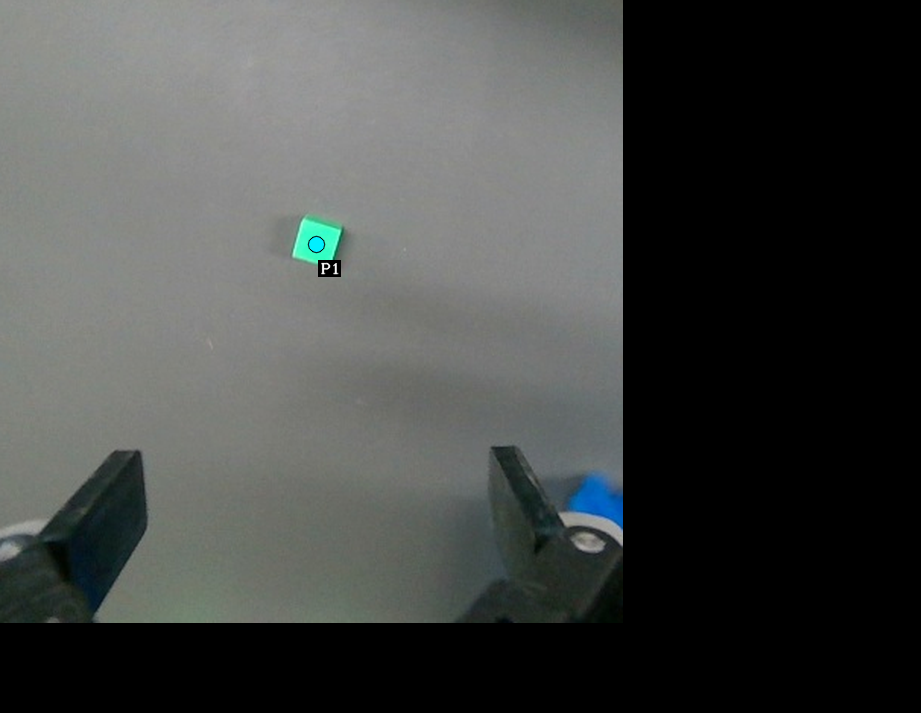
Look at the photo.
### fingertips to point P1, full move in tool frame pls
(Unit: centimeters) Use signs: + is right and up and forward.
[-2.6, 4.8, 38.5]

